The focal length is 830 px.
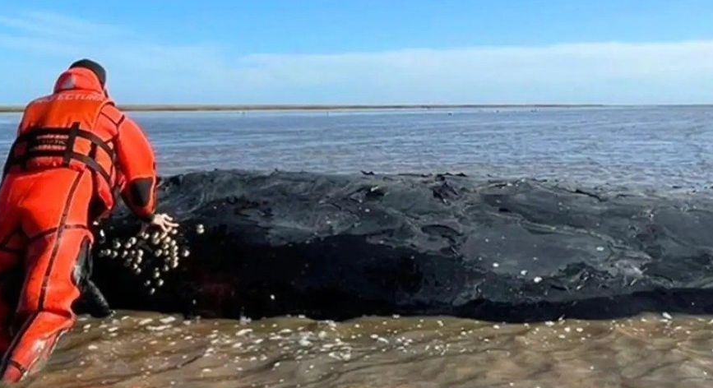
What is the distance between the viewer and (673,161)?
18.0 metres

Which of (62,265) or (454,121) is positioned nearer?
(62,265)

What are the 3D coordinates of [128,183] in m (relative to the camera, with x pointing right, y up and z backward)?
(-1.40, 0.06, -4.99)

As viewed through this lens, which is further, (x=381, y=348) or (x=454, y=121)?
(x=454, y=121)

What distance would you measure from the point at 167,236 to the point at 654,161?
1450cm

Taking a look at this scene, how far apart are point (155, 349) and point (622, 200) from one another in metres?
3.56

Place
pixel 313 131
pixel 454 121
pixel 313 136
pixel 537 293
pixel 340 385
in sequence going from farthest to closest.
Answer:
pixel 454 121 > pixel 313 131 > pixel 313 136 > pixel 537 293 > pixel 340 385

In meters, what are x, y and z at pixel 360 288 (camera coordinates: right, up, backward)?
(0.02, -0.62, -5.61)

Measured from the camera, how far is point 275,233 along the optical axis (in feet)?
18.6

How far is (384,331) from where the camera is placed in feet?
17.6

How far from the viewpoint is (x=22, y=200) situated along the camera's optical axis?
14.6ft

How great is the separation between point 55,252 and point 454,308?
2.60 meters

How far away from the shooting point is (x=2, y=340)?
4.46 m

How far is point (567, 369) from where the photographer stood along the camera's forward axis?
461cm

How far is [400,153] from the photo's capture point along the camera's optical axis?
21503mm

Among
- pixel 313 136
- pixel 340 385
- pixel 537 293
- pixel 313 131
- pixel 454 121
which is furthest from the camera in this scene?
pixel 454 121

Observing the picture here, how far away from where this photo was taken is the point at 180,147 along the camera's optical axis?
2591 centimetres

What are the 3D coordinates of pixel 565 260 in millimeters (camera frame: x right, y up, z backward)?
(1378, -433, -5735)

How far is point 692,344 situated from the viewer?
16.6ft

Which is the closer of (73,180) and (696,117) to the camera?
(73,180)

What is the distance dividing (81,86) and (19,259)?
1.18 meters

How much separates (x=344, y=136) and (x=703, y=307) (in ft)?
90.7

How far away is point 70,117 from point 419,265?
2.48 metres
